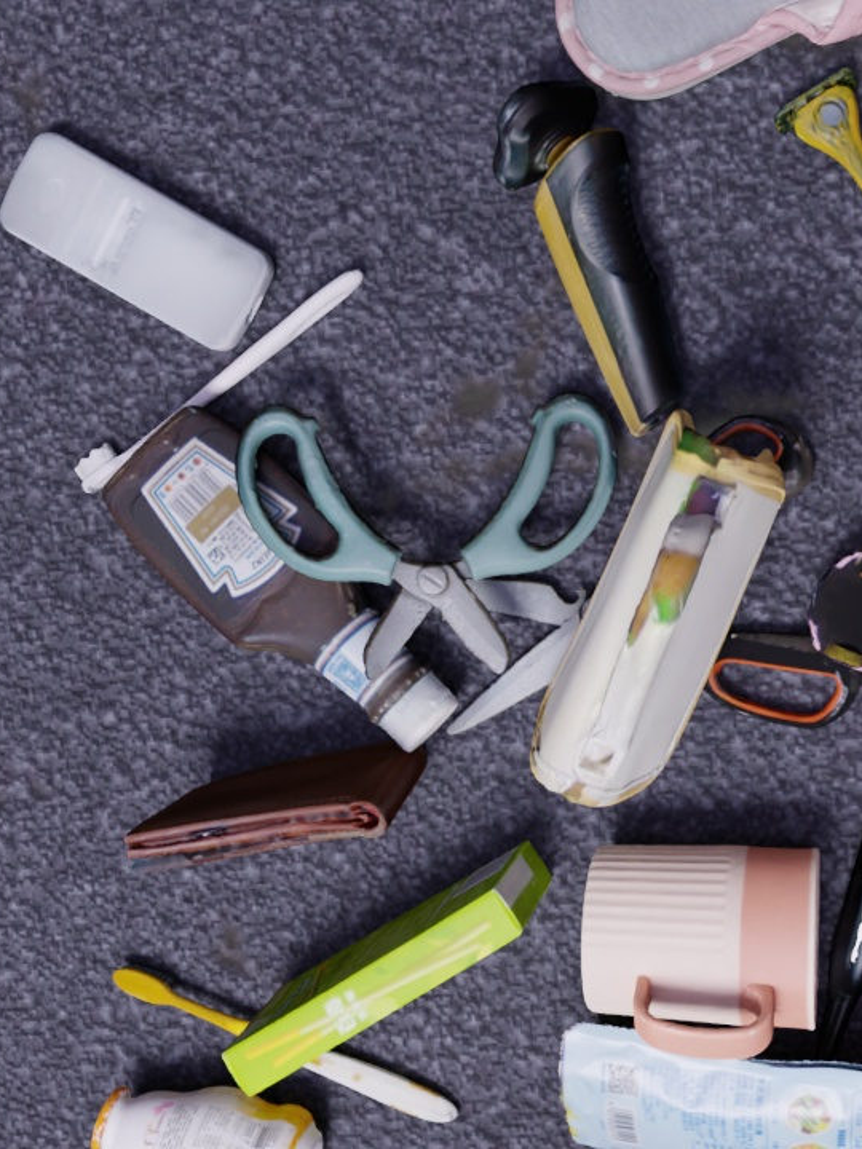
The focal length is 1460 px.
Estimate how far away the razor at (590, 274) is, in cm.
69.0
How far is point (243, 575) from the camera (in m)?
0.690
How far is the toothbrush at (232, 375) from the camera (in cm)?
72.8
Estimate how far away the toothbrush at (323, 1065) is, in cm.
75.4
